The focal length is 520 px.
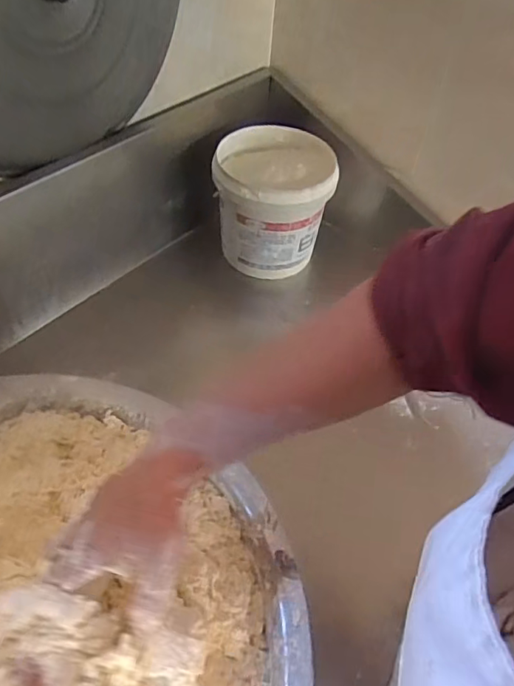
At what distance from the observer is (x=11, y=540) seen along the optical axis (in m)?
0.500

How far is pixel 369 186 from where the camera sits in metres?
1.020

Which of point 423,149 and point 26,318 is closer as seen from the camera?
point 26,318

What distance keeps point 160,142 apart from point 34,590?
744 mm

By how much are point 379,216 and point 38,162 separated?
0.652 meters

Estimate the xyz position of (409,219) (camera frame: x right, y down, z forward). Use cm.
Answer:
(31.6, -25.6, 108.8)

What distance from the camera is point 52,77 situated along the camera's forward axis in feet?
2.242

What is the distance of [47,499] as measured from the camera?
530 millimetres

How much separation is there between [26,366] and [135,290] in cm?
22.3

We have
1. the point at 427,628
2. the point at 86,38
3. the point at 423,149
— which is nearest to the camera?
the point at 427,628

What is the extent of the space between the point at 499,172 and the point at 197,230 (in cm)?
65.2

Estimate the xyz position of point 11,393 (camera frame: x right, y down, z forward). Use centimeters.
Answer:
(-28.2, 5.8, 59.6)

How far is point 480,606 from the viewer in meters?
0.156

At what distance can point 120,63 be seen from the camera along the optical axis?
764 millimetres

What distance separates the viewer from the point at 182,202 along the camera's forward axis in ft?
3.199

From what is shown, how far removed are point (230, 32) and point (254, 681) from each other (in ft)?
3.091

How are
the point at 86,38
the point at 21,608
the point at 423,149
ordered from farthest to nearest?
1. the point at 423,149
2. the point at 86,38
3. the point at 21,608

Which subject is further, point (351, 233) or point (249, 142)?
point (351, 233)

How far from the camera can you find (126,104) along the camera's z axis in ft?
2.675

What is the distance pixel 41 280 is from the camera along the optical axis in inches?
32.91

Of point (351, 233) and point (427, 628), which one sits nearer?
point (427, 628)

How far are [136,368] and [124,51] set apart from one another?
0.472 m

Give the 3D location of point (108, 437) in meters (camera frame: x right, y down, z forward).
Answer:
(-0.171, 0.109, 0.598)
